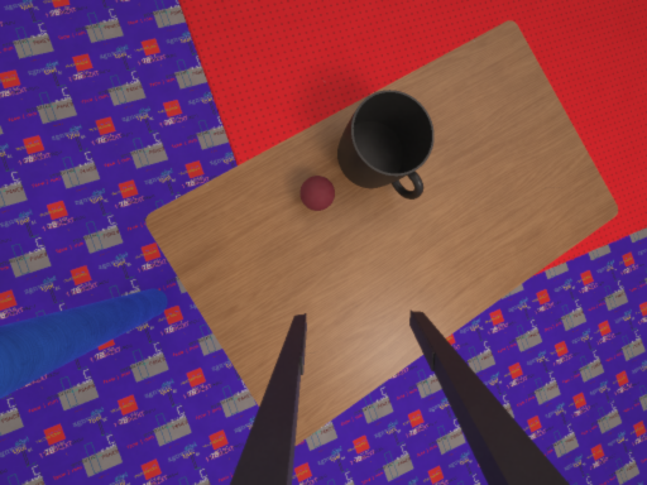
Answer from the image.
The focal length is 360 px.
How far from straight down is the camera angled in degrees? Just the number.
11
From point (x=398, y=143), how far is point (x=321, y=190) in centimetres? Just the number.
12.6
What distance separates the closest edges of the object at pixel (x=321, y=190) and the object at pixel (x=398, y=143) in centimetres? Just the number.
2.4
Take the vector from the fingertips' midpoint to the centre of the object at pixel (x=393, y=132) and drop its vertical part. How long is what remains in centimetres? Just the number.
18.1
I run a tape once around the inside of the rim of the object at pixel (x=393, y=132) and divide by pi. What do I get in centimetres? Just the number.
8.4
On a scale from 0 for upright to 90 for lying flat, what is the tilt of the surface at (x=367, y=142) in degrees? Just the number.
90
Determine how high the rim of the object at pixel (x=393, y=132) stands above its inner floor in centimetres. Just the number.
7.1
